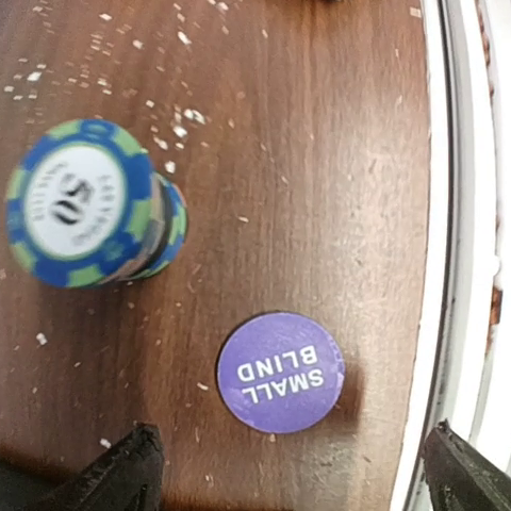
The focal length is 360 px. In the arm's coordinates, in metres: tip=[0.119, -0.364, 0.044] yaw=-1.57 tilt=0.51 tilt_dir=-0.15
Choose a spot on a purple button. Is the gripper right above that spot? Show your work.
Purple button: at (281, 362)
Going straight down, the gripper lands at: (286, 411)
Error right in the image ≈ -0.002 m
Error up in the image ≈ 0.019 m
Image right, in the arm's axes = (cos(yaw), sin(yaw)) = (cos(-1.57), sin(-1.57)) = (0.001, -1.000)
Image up, in the arm's axes = (-sin(yaw), cos(yaw)) = (1.000, 0.001)
Move = error right × image right + error up × image up = -0.002 × (0.001, -1.000) + 0.019 × (1.000, 0.001) = (0.019, 0.002) m
Target = tip + move = (0.119, -0.364) + (0.019, 0.002) = (0.138, -0.362) m
Length of the move = √(0.019² + 0.002²) = 0.019 m
Lined up (within 0.02 m)? 0.019 < 0.02, so yes
